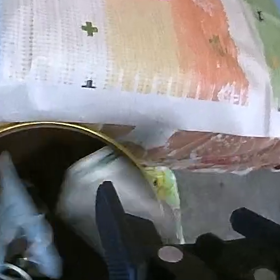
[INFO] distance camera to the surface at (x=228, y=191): 114.2 centimetres
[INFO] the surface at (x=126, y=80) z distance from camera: 31.1 centimetres
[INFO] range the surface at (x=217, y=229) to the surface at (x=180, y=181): 22.6 centimetres
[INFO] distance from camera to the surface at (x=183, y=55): 35.8 centimetres
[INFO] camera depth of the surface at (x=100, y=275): 31.0 centimetres
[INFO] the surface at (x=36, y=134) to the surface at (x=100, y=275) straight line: 15.6 centimetres
